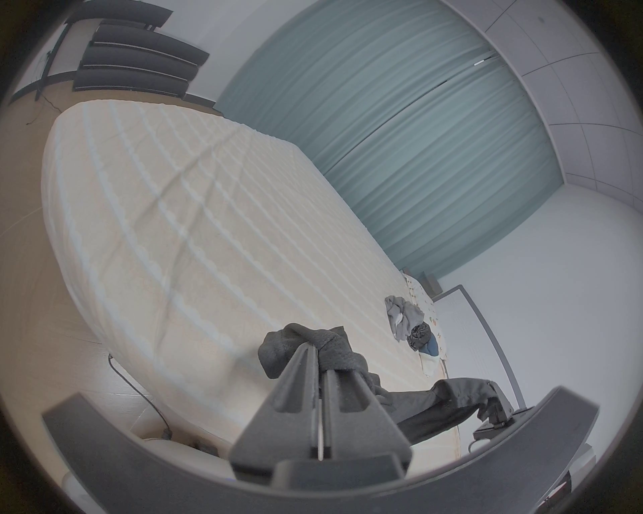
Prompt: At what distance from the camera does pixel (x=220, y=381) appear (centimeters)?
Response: 16.6

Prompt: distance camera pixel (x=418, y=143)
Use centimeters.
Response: 125.7

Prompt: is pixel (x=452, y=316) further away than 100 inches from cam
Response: No

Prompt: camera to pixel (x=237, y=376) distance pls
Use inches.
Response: 7.3

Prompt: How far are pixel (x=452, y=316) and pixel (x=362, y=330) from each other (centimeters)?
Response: 134.1

